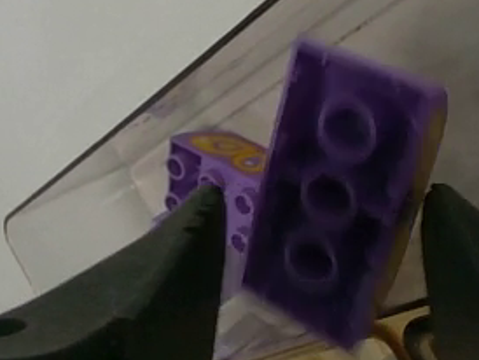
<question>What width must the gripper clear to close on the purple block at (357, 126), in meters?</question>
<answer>0.033 meters</answer>
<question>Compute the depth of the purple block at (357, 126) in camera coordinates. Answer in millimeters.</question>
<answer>139 millimeters</answer>
